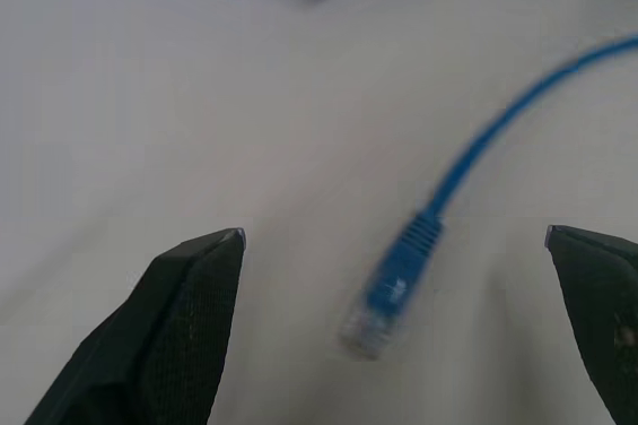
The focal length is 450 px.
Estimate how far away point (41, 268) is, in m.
0.128
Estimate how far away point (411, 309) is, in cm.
12.5
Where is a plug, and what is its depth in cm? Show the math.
Location: (367, 329)
Edge pixels: (356, 353), (429, 213)
Apparent size = sqrt((429 - 356)^2 + (353 - 213)^2) = 158 px
True size ≈ 4.6 cm
Depth = focal length * true size / apparent size = 450 * 4.6 / 158 = 13.1 cm
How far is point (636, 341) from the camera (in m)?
0.069
